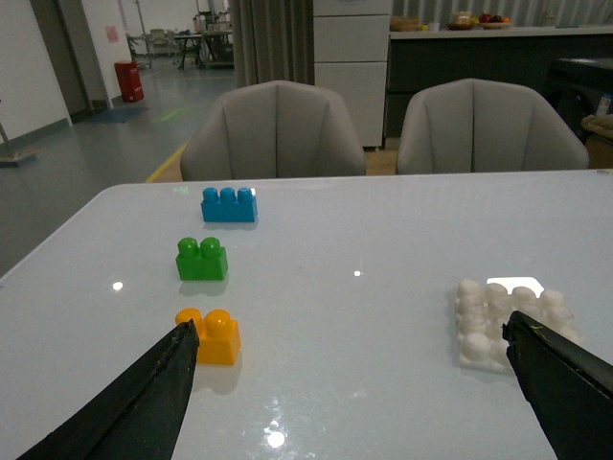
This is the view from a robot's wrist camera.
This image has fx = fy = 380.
What's the green two-stud brick located at [202, 261]'s width (centimetres)? Roughly is fine.
Answer: ~7 cm
Could you estimate how far the green two-stud brick located at [202, 261] is from the camera (centimetres)? Roughly is fine.
Answer: ~53 cm
Give me the range from the camera to the blue three-stud brick located at [228, 204]. I need it in centimetres. Roughly is fine.
Answer: ~69 cm
